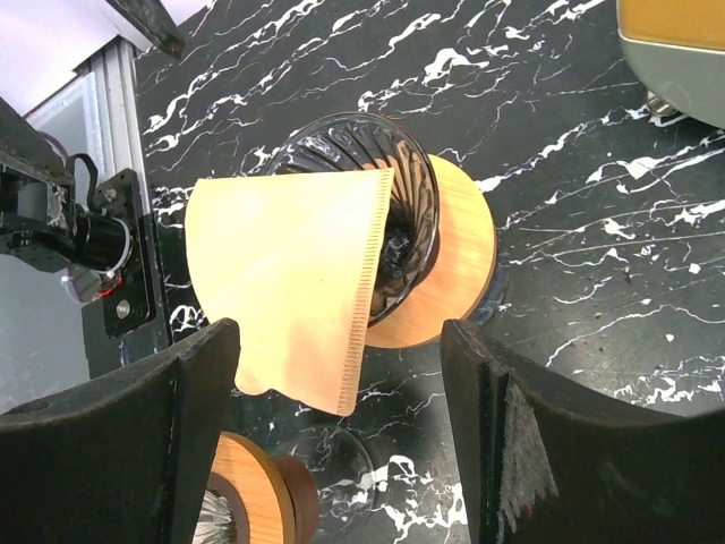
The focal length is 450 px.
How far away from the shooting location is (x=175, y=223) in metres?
0.497

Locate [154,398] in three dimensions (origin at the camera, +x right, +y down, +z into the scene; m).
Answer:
(-0.040, 0.023, 0.085)

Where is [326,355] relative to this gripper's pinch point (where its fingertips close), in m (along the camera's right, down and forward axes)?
(-0.008, 0.018, 0.045)

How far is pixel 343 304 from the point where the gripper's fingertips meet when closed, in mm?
51

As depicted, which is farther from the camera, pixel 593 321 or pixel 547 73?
pixel 547 73

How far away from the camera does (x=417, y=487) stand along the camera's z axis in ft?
1.100

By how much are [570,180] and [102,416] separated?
34.4 cm

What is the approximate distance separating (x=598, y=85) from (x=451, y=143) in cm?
11.8

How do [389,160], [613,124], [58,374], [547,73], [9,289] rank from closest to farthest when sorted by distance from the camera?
[389,160] → [613,124] → [547,73] → [58,374] → [9,289]

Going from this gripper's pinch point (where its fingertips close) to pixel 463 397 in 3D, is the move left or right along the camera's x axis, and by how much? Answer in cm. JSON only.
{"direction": "right", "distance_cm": 3.5}

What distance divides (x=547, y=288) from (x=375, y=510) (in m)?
0.215

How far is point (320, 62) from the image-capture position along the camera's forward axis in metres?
0.457

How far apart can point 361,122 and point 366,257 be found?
6.7 centimetres

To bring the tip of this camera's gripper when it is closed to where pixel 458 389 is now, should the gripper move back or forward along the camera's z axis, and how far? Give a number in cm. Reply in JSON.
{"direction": "back", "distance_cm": 2.3}

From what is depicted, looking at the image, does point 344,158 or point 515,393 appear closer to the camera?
point 515,393

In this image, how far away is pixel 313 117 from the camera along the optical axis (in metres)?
0.447

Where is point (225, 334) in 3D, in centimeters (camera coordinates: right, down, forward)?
(-4.1, 1.8, 13.4)

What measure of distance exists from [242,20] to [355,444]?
0.482 metres

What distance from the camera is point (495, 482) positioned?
0.095 metres

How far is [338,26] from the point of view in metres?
0.457

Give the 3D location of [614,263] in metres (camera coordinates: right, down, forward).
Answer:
(0.177, -0.009, 0.312)

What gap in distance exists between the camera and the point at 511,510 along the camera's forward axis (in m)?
0.087

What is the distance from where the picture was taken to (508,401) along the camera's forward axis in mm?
88

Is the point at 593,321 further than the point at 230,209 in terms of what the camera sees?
Yes

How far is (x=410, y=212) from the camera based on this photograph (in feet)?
0.790

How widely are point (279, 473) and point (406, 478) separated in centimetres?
13.9

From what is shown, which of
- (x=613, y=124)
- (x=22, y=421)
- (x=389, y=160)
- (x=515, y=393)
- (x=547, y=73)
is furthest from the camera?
(x=547, y=73)
